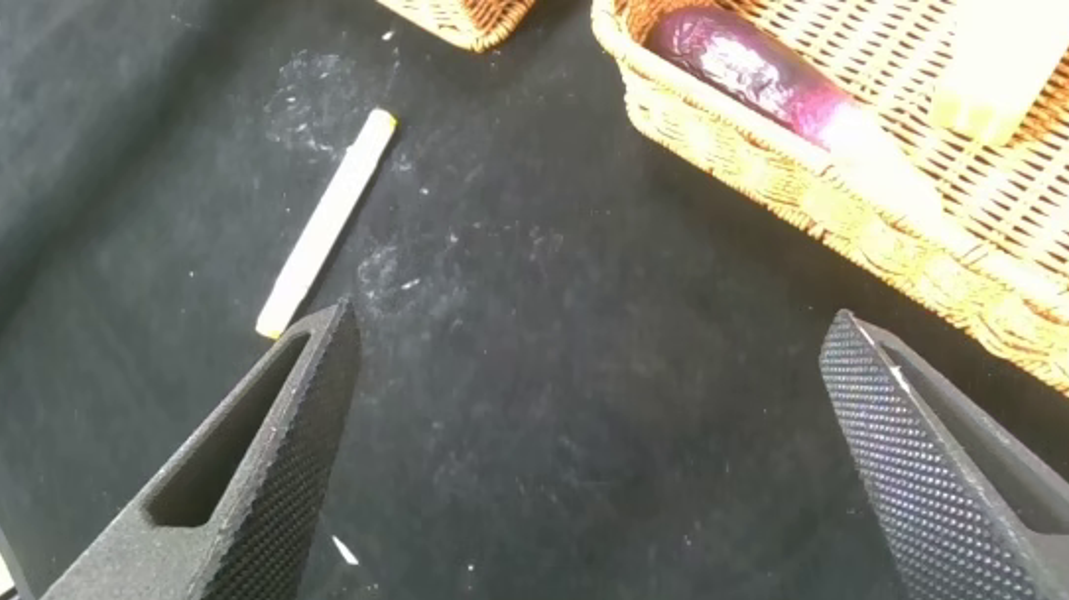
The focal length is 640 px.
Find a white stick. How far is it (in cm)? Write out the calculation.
Pixel: (357, 168)
Edges: (264, 335), (387, 113)
Size in the image = √((387 - 264)² + (335 - 113)²) = 254 px
Actual size ≈ 15.6 cm
Depth = focal length × actual size / size in the image = 640 × 15.6 / 254 = 39.3 cm
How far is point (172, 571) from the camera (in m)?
0.07
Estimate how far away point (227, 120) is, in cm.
45.4
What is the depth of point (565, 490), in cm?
30.6
